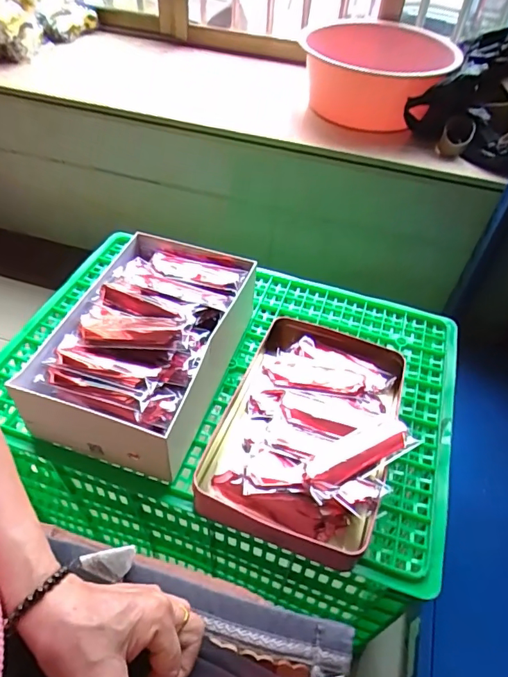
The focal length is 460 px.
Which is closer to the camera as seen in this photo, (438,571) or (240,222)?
(438,571)

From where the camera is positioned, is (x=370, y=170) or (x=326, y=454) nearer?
(x=326, y=454)

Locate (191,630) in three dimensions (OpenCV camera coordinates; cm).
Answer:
(-4.4, 20.5, 32.4)

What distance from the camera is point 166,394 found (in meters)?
0.561

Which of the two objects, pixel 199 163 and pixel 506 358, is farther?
pixel 199 163

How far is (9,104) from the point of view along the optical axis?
119.3 cm

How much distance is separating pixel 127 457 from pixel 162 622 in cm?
27.2

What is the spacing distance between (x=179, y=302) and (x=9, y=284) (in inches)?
37.57

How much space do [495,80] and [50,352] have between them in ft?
3.211

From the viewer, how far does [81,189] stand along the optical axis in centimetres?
134.8

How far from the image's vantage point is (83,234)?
1.476 meters

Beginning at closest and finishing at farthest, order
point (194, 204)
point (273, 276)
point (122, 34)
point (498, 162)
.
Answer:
1. point (273, 276)
2. point (498, 162)
3. point (194, 204)
4. point (122, 34)

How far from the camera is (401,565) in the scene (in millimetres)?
525

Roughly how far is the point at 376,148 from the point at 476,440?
64.7 cm

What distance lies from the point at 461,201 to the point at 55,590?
0.998 metres

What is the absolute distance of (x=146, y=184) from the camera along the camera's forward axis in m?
1.243

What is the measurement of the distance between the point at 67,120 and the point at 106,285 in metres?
0.735

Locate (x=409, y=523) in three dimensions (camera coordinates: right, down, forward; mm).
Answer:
(188, 224, 559)

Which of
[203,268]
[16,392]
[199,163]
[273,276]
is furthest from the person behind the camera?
[199,163]

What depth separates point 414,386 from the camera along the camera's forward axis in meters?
0.696

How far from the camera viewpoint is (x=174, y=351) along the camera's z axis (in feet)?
1.865

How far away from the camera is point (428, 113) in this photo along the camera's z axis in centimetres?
96.0

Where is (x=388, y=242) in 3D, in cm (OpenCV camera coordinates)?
(33.4, -24.0, 114.9)
